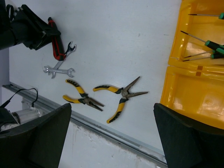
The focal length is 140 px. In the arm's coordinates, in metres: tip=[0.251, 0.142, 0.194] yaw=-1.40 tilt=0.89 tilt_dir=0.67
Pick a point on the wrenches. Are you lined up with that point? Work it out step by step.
Wrenches: at (59, 71)
Where the gripper would land, going straight down: (156, 87)
Error right in the image ≈ -0.333 m
Error up in the image ≈ 0.041 m
Image right, in the arm's axes = (cos(yaw), sin(yaw)) = (cos(-1.40), sin(-1.40)) = (0.170, -0.985)
Image up, in the arm's axes = (-sin(yaw), cos(yaw)) = (0.985, 0.170)
Move = error right · image right + error up · image up = -0.333 · (0.170, -0.985) + 0.041 · (0.985, 0.170) = (-0.016, 0.335) m
Target = tip + move = (0.251, 0.142) + (-0.016, 0.335) = (0.235, 0.477) m
Length of the move = √((-0.016)² + 0.335²) = 0.335 m
Lined up (within 0.02 m)? 0.335 ≥ 0.02, so no
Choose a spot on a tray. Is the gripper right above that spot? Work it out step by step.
Tray: at (190, 96)
Where the gripper would land, going straight down: (156, 87)
Error right in the image ≈ 0.073 m
Error up in the image ≈ -0.015 m
Image right, in the arm's axes = (cos(yaw), sin(yaw)) = (cos(-1.40), sin(-1.40)) = (0.170, -0.985)
Image up, in the arm's axes = (-sin(yaw), cos(yaw)) = (0.985, 0.170)
Move = error right · image right + error up · image up = 0.073 · (0.170, -0.985) + (-0.015) · (0.985, 0.170) = (-0.002, -0.074) m
Target = tip + move = (0.251, 0.142) + (-0.002, -0.074) = (0.249, 0.068) m
Length of the move = √((-0.002)² + (-0.074)²) = 0.074 m
Lined up (within 0.02 m)? 0.074 ≥ 0.02, so no
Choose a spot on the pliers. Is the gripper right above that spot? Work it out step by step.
Pliers: at (120, 93)
Where the gripper would land, going straight down: (156, 87)
Error right in the image ≈ -0.095 m
Error up in the image ≈ -0.022 m
Image right, in the arm's axes = (cos(yaw), sin(yaw)) = (cos(-1.40), sin(-1.40)) = (0.170, -0.985)
Image up, in the arm's axes = (-sin(yaw), cos(yaw)) = (0.985, 0.170)
Move = error right · image right + error up · image up = -0.095 · (0.170, -0.985) + (-0.022) · (0.985, 0.170) = (-0.038, 0.090) m
Target = tip + move = (0.251, 0.142) + (-0.038, 0.090) = (0.213, 0.232) m
Length of the move = √((-0.038)² + 0.090²) = 0.098 m
Lined up (within 0.02 m)? 0.098 ≥ 0.02, so no
